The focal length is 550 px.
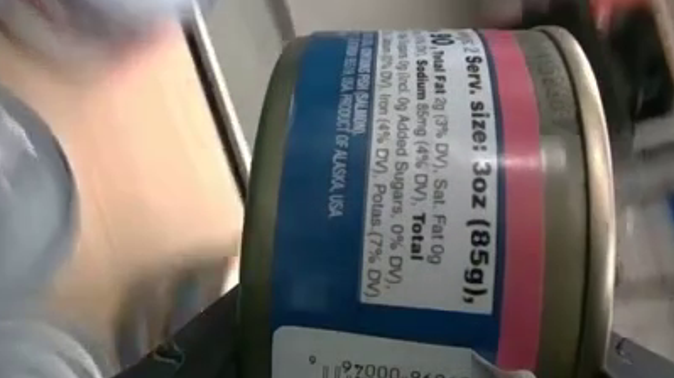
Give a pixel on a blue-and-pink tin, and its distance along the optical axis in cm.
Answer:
[421, 243], 7.0 cm

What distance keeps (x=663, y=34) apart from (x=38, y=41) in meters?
2.587

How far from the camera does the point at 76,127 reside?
0.845 ft

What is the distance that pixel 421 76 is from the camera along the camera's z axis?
83 mm

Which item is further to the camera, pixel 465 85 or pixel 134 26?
pixel 134 26

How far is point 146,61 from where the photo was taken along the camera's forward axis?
29.5 cm

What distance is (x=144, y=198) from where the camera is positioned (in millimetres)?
274

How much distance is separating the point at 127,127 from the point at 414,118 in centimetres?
23.2

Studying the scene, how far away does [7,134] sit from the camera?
8.03 inches

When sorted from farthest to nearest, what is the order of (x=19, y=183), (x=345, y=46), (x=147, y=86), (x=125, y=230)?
(x=147, y=86) > (x=125, y=230) > (x=19, y=183) > (x=345, y=46)

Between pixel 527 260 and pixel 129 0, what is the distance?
8.02 inches

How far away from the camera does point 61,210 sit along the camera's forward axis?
212 millimetres

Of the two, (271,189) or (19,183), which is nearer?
(271,189)

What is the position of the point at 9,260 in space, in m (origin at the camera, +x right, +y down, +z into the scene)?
(-0.116, 0.025, 0.192)

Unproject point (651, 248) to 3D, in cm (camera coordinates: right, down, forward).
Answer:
(195.0, 37.2, 340.5)

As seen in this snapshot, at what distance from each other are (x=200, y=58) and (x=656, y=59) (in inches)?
100.10

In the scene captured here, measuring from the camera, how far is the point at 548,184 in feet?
0.237

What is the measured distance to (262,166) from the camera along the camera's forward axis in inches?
3.04
